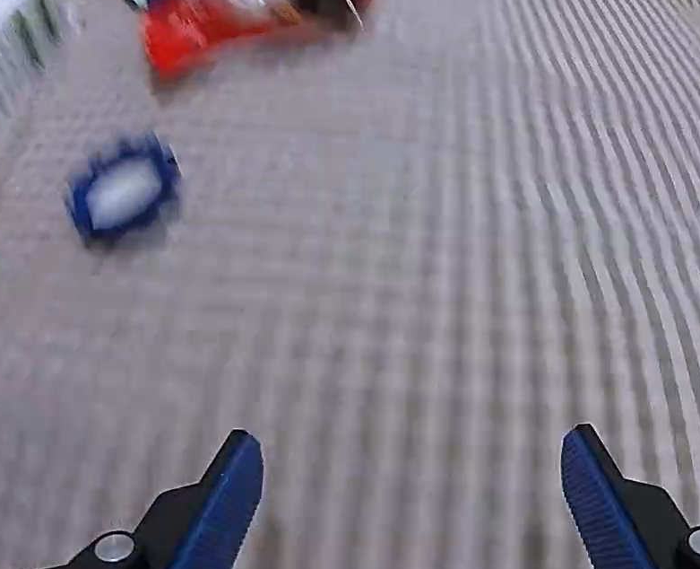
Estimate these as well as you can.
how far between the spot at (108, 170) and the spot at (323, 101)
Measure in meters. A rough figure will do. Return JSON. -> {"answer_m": 0.12}
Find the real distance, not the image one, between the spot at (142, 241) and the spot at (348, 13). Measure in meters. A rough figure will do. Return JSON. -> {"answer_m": 0.20}
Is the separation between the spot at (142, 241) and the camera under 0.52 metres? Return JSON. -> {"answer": true}
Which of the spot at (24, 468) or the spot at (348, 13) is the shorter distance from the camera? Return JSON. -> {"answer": "spot at (24, 468)"}
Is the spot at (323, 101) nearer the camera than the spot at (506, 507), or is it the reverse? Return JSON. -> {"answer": "spot at (506, 507)"}
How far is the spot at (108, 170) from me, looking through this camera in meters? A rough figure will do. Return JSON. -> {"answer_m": 0.23}
